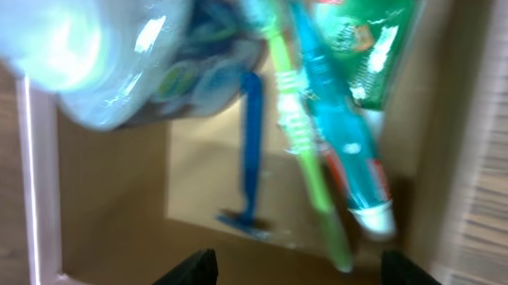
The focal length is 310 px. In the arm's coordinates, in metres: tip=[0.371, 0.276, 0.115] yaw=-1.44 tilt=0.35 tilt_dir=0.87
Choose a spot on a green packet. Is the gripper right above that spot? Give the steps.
Green packet: at (365, 15)
Where the gripper would land: (330, 187)
Error right in the image ≈ 0.017 m
Error up in the image ≈ 0.096 m
Image right, in the arm's axes = (cos(yaw), sin(yaw)) = (cos(-1.44), sin(-1.44)) = (0.130, -0.991)
Image up, in the arm's axes = (-sin(yaw), cos(yaw)) = (0.991, 0.130)
Move = error right * image right + error up * image up = 0.017 * (0.130, -0.991) + 0.096 * (0.991, 0.130) = (0.097, -0.004) m
Goal = tip + move = (0.371, 0.276) + (0.097, -0.004) = (0.468, 0.272) m
Length of the move = sqrt(0.097^2 + (-0.004)^2) = 0.097 m
Lined up (within 0.02 m)? 0.097 >= 0.02, so no
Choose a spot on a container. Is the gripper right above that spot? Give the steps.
Container: at (130, 188)
Where the gripper would land: (330, 187)
Error right in the image ≈ -0.133 m
Error up in the image ≈ -0.008 m
Image right, in the arm's axes = (cos(yaw), sin(yaw)) = (cos(-1.44), sin(-1.44)) = (0.130, -0.991)
Image up, in the arm's axes = (-sin(yaw), cos(yaw)) = (0.991, 0.130)
Move = error right * image right + error up * image up = -0.133 * (0.130, -0.991) + (-0.008) * (0.991, 0.130) = (-0.025, 0.131) m
Goal = tip + move = (0.371, 0.276) + (-0.025, 0.131) = (0.346, 0.407) m
Length of the move = sqrt((-0.025)^2 + 0.131^2) = 0.133 m
Lined up (within 0.02 m)? 0.133 >= 0.02, so no
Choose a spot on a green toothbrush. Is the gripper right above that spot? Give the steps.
Green toothbrush: at (261, 6)
Where the gripper would land: (330, 187)
Error right in the image ≈ -0.034 m
Error up in the image ≈ 0.097 m
Image right, in the arm's axes = (cos(yaw), sin(yaw)) = (cos(-1.44), sin(-1.44)) = (0.130, -0.991)
Image up, in the arm's axes = (-sin(yaw), cos(yaw)) = (0.991, 0.130)
Move = error right * image right + error up * image up = -0.034 * (0.130, -0.991) + 0.097 * (0.991, 0.130) = (0.092, 0.046) m
Goal = tip + move = (0.371, 0.276) + (0.092, 0.046) = (0.463, 0.322) m
Length of the move = sqrt(0.092^2 + 0.046^2) = 0.103 m
Lined up (within 0.02 m)? 0.103 >= 0.02, so no
